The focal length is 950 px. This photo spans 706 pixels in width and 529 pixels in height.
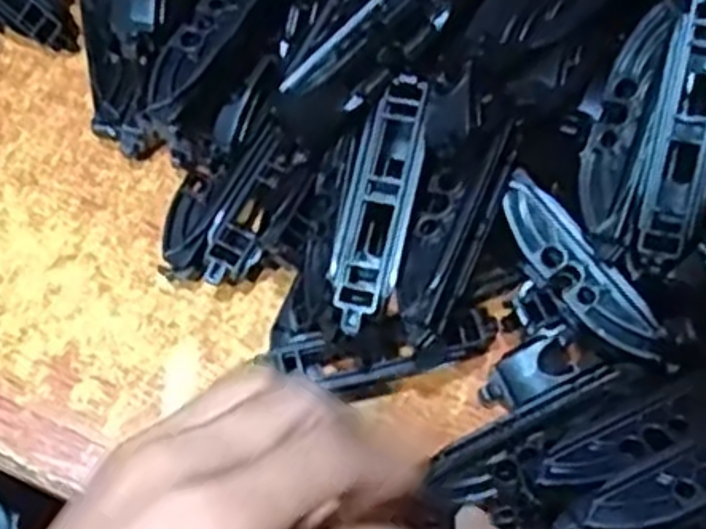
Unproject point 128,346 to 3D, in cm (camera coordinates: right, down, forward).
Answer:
(-7.7, 2.8, 32.4)

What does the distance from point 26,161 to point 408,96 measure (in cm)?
14.7

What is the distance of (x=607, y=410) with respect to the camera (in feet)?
0.945

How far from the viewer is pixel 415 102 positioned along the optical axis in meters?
0.298

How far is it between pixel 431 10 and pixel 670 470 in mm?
152

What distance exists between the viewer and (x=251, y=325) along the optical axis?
330 millimetres

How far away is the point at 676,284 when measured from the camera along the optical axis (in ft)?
0.978

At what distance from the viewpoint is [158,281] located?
0.332 metres

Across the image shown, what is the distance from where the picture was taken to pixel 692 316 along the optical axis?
0.296m

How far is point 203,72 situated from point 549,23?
0.107 m

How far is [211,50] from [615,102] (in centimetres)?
12.8

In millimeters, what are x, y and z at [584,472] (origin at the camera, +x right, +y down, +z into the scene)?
(67, 60, 273)

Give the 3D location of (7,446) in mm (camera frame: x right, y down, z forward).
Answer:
(-114, 60, 307)

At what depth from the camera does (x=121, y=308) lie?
1.081 ft

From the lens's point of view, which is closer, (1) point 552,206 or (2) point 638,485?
(2) point 638,485

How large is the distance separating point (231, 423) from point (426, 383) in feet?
0.332

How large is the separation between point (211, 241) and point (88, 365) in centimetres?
6.0

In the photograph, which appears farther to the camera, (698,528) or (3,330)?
(3,330)

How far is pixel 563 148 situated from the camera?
1.034 ft

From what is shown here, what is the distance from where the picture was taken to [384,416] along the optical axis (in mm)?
320

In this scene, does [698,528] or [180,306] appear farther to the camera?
[180,306]
